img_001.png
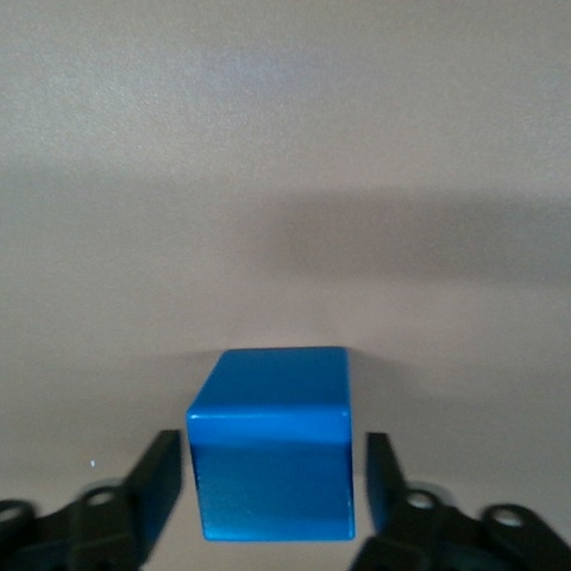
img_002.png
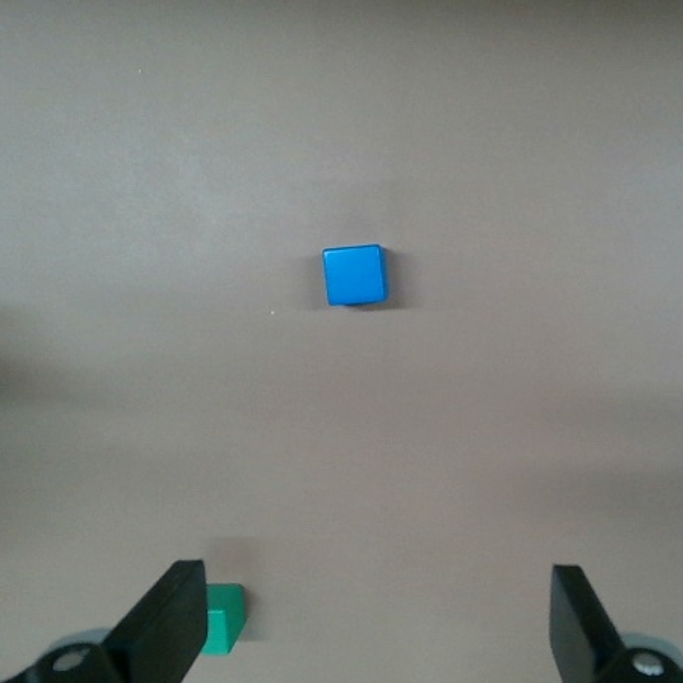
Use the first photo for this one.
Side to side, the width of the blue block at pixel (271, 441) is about five centimetres.
